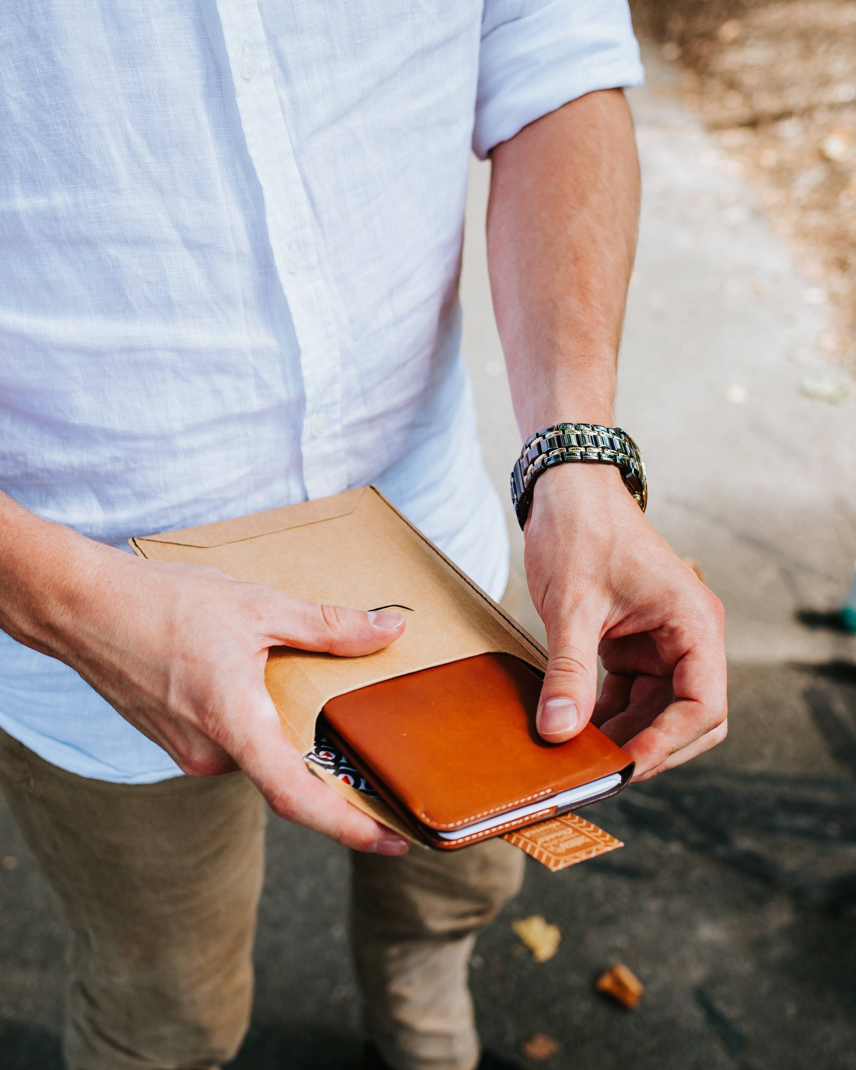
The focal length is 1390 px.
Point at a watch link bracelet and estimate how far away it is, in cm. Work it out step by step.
Pixel: (576, 450)
Edges: (511, 469), (639, 452)
Apparent size = sqrt((639 - 511)^2 + (469 - 452)^2) = 129 px
Real size ≈ 6.7 cm
Depth = focal length * real size / apparent size = 1390 * 6.7 / 129 = 72.2 cm
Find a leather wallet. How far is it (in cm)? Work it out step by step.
Pixel: (469, 750)
Edges: (319, 720), (627, 780)
Apparent size = sqrt((627 - 319)^2 + (780 - 720)^2) = 314 px
Real size ≈ 14.3 cm
Depth = focal length * real size / apparent size = 1390 * 14.3 / 314 = 63.3 cm
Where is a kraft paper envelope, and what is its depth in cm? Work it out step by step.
Pixel: (349, 577)
Edges: (134, 538), (542, 670)
Apparent size = sqrt((542 - 134)^2 + (670 - 538)^2) = 429 px
Real size ≈ 21.8 cm
Depth = focal length * real size / apparent size = 1390 * 21.8 / 429 = 70.6 cm
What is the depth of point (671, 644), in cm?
66.6
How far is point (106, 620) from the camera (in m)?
0.647
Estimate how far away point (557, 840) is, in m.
0.620
